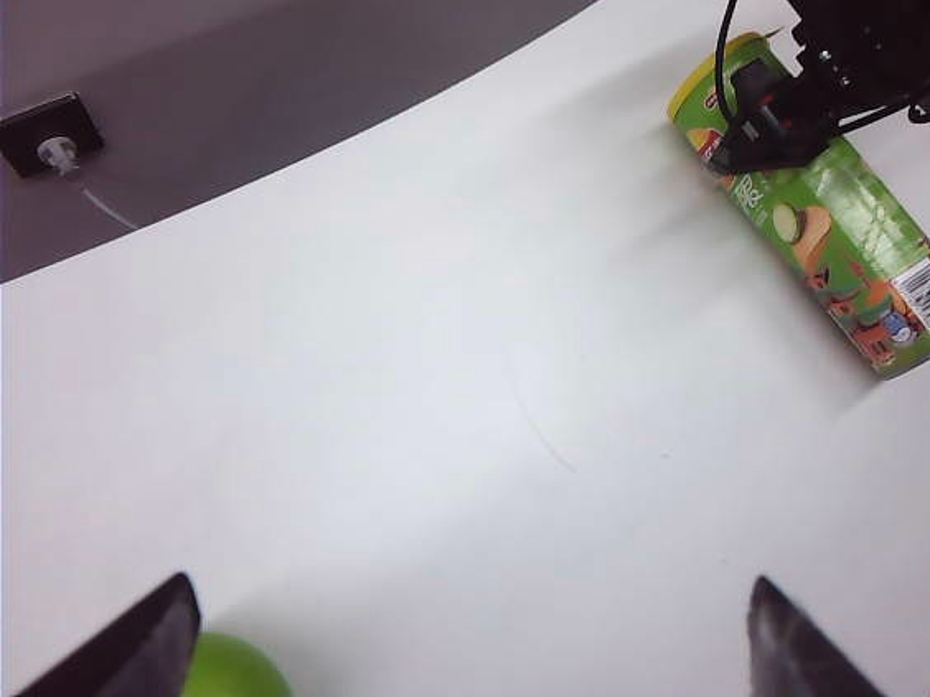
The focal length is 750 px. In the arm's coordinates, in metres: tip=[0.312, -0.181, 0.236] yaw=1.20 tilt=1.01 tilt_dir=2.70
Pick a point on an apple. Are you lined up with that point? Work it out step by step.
Apple: pixel (233, 669)
Going straight down, the gripper lands at: (445, 681)
Gap right in the image ≈ -0.079 m
Gap up in the image ≈ 0.000 m
Image right, in the arm's axes = (cos(yaw), sin(yaw)) = (cos(1.20), sin(1.20)) = (0.362, 0.932)
Image up, in the arm's axes = (-sin(yaw), cos(yaw)) = (-0.932, 0.362)
Move = gap right × image right + gap up × image up = -0.079 × (0.362, 0.932) + 0.000 × (-0.932, 0.362) = (-0.029, -0.074) m
New position = tip + move = (0.312, -0.181) + (-0.029, -0.074) = (0.283, -0.255) m
Length of the move = √((-0.029)² + (-0.074)²) = 0.079 m
Lined up (within 0.02 m)? 0.079 ≥ 0.02, so no
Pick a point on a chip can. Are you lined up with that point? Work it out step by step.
Chip can: pixel (831, 226)
Going straight down, the gripper lands at: (445, 681)
Gap right in the image ≈ 0.192 m
Gap up in the image ≈ 0.226 m
Image right, in the arm's axes = (cos(yaw), sin(yaw)) = (cos(1.20), sin(1.20)) = (0.362, 0.932)
Image up, in the arm's axes = (-sin(yaw), cos(yaw)) = (-0.932, 0.362)
Move = gap right × image right + gap up × image up = 0.192 × (0.362, 0.932) + 0.226 × (-0.932, 0.362) = (-0.141, 0.261) m
New position = tip + move = (0.312, -0.181) + (-0.141, 0.261) = (0.171, 0.080) m
Length of the move = √((-0.141)² + 0.261²) = 0.297 m
Lined up (within 0.02 m)? 0.297 ≥ 0.02, so no
